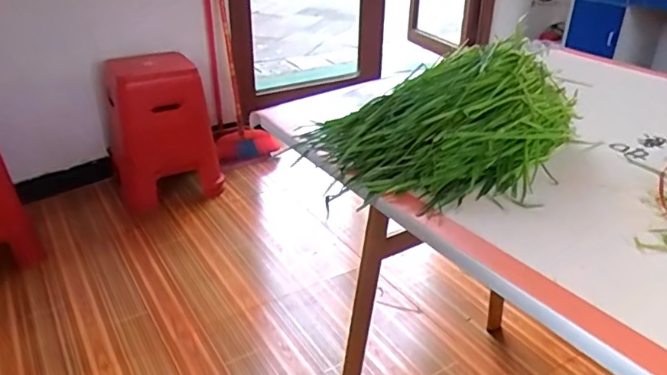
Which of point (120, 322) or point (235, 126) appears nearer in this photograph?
point (120, 322)

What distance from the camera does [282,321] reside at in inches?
57.37

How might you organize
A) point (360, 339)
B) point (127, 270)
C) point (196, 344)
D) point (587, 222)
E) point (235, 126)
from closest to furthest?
point (587, 222), point (360, 339), point (196, 344), point (127, 270), point (235, 126)

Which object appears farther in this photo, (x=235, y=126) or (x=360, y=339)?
(x=235, y=126)

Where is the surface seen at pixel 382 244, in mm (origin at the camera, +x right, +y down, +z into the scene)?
(96, 111, 1038)

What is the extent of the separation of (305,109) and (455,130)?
0.316 meters

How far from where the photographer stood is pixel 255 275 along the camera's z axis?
1665 mm

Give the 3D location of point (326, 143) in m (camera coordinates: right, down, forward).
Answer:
(-0.010, -0.060, 0.725)

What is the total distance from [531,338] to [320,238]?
0.744 m

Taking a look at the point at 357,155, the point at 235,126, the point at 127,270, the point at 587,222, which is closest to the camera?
the point at 587,222

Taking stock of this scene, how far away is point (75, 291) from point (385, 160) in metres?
1.176

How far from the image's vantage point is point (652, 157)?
717 mm

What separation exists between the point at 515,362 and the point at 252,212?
39.98 inches

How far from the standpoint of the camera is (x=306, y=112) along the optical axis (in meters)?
0.884

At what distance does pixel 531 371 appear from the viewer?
4.262ft

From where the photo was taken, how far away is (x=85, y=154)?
1.930 metres

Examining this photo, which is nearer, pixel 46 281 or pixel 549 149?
pixel 549 149

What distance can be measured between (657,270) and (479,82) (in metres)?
0.298

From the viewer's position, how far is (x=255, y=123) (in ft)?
2.792

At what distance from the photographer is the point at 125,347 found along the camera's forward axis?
4.471ft

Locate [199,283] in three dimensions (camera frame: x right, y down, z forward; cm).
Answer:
(-40.0, 28.6, 158.6)

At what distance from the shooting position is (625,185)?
639 mm

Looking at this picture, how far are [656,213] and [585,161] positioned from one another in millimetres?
137
